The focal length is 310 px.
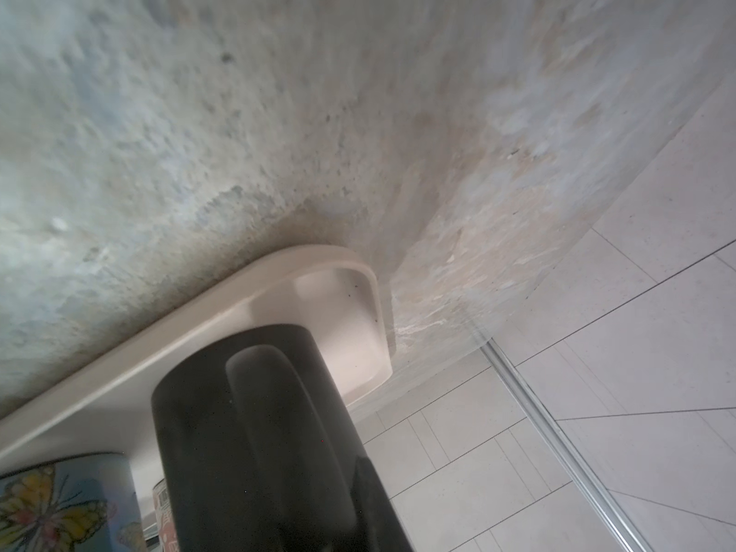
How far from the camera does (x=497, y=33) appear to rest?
0.08 meters

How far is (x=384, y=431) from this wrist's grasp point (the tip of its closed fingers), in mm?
740

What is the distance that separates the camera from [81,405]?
0.241ft

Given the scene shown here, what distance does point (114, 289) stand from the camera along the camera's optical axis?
0.07 m

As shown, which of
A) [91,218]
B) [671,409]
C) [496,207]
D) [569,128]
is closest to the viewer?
[91,218]

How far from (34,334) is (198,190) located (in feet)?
0.18

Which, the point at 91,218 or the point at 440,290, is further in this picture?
the point at 440,290

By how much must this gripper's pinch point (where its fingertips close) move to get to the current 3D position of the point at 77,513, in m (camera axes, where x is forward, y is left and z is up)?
(0.018, 0.107, -0.037)

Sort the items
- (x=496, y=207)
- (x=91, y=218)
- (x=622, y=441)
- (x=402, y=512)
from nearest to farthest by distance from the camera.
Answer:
(x=91, y=218) → (x=496, y=207) → (x=622, y=441) → (x=402, y=512)

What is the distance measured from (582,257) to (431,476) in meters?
0.56

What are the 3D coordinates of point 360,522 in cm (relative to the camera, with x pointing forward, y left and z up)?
(6.7, 0.2, -5.2)

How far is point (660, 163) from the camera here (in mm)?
295

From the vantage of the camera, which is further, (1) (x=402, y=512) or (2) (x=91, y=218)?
(1) (x=402, y=512)

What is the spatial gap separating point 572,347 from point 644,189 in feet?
0.97

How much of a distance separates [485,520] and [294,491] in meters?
0.81

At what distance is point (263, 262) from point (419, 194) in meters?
0.06

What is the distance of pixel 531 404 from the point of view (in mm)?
741

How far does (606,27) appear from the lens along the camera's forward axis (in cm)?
10.8

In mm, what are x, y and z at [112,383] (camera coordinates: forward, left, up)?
(74, 70, -27)

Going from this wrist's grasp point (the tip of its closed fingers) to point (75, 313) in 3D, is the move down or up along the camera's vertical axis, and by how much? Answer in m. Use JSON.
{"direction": "up", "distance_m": 0.047}

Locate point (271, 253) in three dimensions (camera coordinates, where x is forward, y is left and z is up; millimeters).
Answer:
(96, 32, 7)

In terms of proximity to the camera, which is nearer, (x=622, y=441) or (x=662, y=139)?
(x=662, y=139)

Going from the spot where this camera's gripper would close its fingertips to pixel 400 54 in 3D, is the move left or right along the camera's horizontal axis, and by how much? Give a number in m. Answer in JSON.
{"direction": "right", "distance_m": 0.021}

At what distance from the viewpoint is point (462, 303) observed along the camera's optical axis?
29.9 centimetres

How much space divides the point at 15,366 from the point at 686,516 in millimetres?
757

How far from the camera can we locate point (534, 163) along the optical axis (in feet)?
0.50

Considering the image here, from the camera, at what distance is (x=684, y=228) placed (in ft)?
1.01
